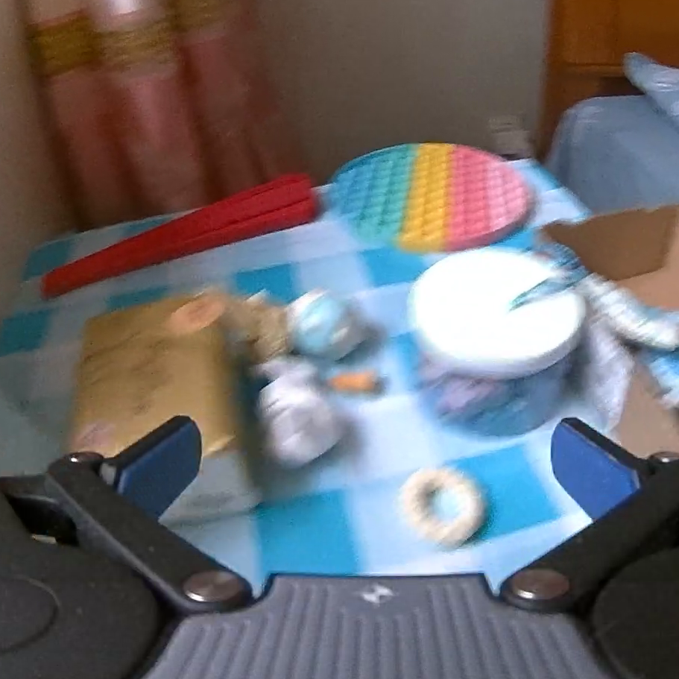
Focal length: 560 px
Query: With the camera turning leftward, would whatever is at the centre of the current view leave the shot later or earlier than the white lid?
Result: Later.
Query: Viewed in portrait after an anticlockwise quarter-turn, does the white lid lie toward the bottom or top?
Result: Top.
